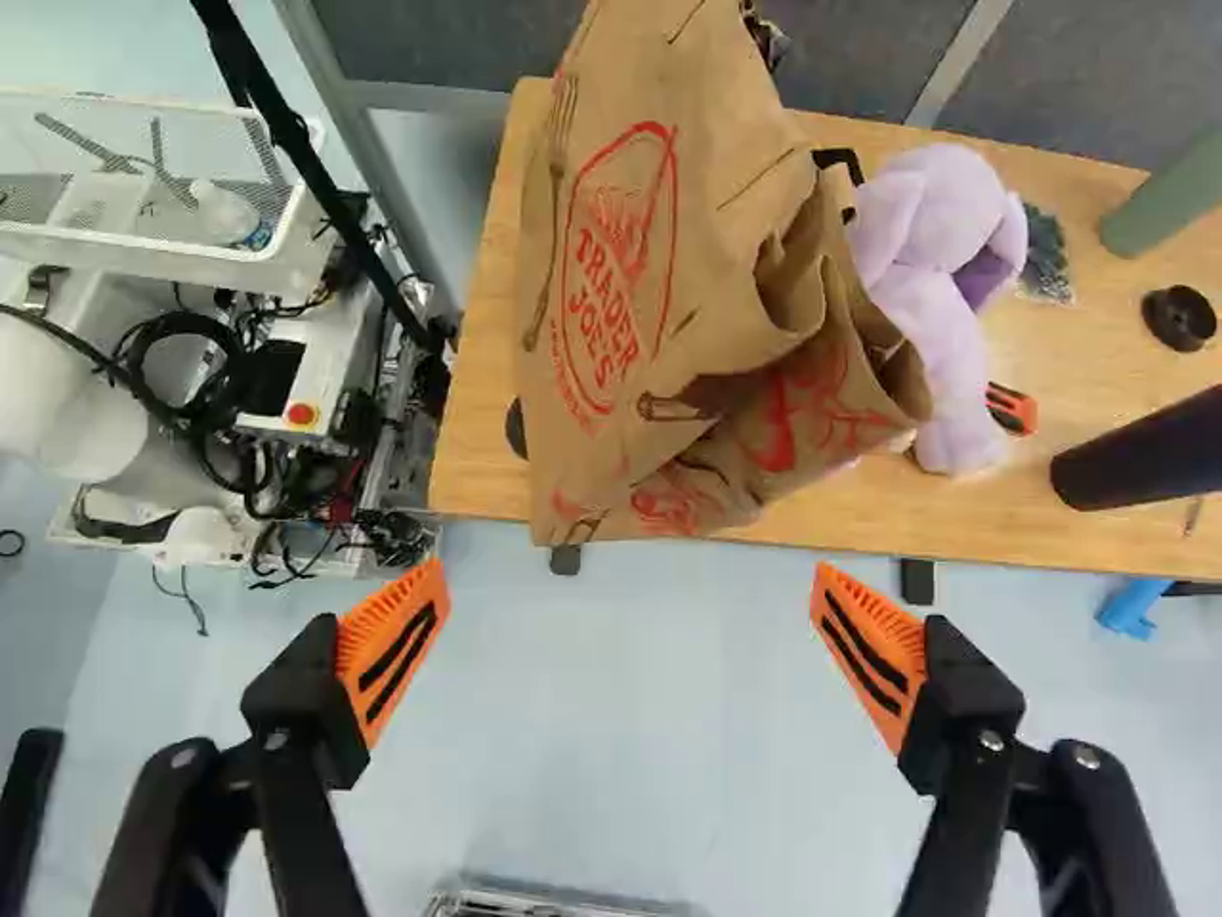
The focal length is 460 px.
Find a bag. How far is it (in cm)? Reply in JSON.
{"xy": [711, 362], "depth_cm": 14.3}
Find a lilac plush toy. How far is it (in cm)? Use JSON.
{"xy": [940, 230], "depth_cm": 37.8}
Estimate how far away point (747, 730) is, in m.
1.042
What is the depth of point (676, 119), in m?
0.240
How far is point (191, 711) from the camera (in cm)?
99.8
